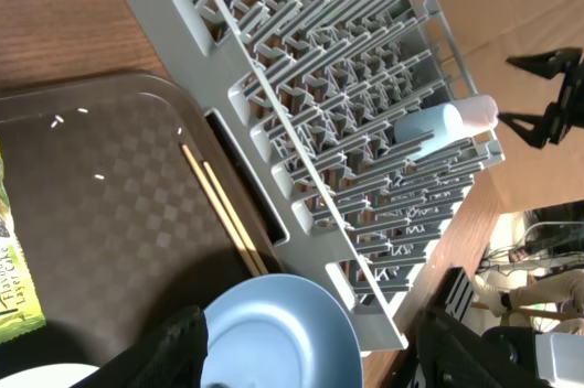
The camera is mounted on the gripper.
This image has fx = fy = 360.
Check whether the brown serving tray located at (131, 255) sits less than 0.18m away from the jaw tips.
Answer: nope
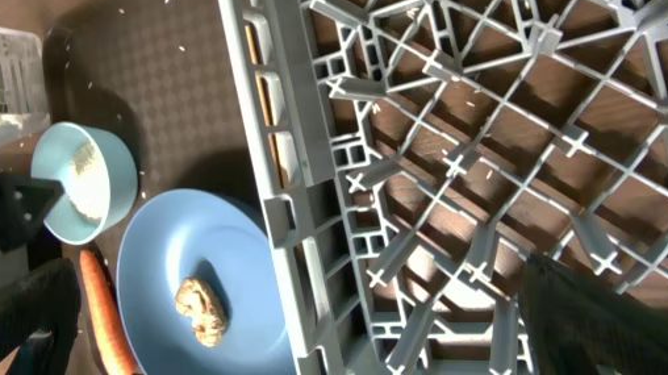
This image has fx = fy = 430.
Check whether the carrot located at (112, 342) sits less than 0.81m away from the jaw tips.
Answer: yep
